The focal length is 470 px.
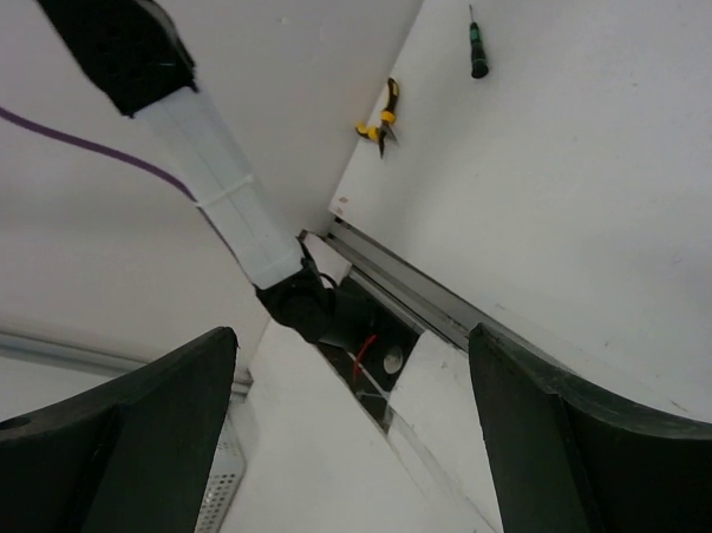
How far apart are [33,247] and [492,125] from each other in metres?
0.62

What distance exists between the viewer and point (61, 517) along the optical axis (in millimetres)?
66

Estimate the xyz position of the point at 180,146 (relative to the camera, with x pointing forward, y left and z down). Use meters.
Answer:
(0.373, 0.139, -0.095)

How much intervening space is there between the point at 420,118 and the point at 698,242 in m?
0.41

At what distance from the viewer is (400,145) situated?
64.5cm

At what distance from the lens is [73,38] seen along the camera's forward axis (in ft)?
1.01

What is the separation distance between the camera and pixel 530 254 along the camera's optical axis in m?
0.39

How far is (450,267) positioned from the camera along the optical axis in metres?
0.47

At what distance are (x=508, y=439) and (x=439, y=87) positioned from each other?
573 mm

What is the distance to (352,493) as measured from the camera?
1.602 ft

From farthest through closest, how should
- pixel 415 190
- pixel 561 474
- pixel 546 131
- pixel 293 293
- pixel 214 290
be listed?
pixel 214 290
pixel 415 190
pixel 293 293
pixel 546 131
pixel 561 474

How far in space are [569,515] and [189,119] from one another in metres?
0.37

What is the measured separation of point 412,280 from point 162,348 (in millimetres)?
467

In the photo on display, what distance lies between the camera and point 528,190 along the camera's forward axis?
0.41 metres

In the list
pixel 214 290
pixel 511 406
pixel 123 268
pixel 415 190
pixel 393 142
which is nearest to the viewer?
pixel 511 406

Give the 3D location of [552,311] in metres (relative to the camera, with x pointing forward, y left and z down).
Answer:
(0.351, -0.149, 0.035)

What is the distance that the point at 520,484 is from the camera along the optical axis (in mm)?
98

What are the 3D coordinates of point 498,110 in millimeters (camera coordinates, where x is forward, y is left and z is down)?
(487, -150, -164)

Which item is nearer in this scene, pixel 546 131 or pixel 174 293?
pixel 546 131

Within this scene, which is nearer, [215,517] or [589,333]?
[589,333]

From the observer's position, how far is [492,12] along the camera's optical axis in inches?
21.98

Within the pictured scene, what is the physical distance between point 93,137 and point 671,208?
672 millimetres
